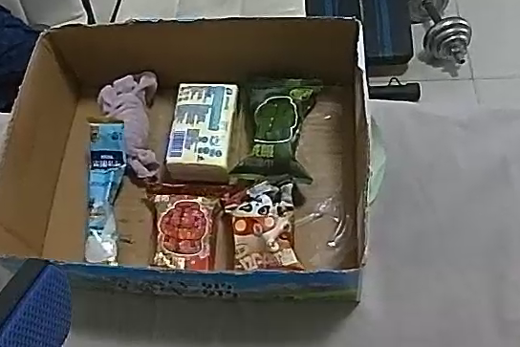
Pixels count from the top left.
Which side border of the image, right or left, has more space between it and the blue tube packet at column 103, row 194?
Right
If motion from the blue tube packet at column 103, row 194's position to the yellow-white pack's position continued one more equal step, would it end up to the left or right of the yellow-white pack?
Right
